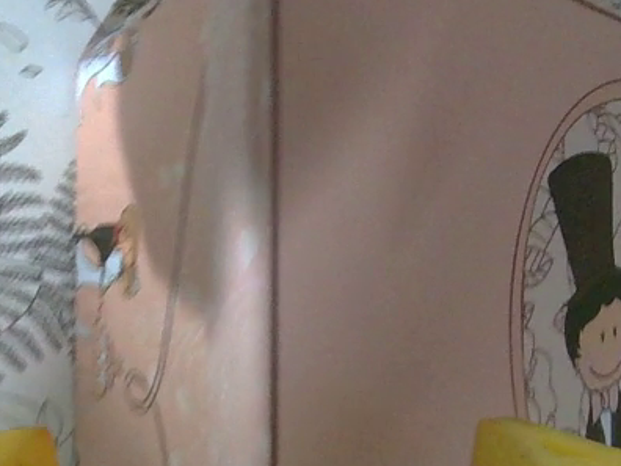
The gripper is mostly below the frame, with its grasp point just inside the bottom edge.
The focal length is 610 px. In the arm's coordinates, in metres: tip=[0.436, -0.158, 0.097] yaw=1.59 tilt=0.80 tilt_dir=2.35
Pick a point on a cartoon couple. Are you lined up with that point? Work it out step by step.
Cartoon couple: at (601, 306)
Going straight down, the gripper lands at: (264, 453)
Offset right in the image ≈ 0.092 m
Offset up in the image ≈ 0.018 m
Image right, in the arm's axes = (cos(yaw), sin(yaw)) = (cos(1.59), sin(1.59)) = (-0.019, 1.000)
Image up, in the arm's axes = (-sin(yaw), cos(yaw)) = (-1.000, -0.019)
Move = offset right * image right + offset up * image up = 0.092 * (-0.019, 1.000) + 0.018 * (-1.000, -0.019) = (-0.020, 0.092) m
New position = tip + move = (0.436, -0.158) + (-0.020, 0.092) = (0.416, -0.066) m
Length of the move = sqrt((-0.020)^2 + 0.092^2) = 0.094 m
Lined up (within 0.02 m)? 0.094 >= 0.02, so no
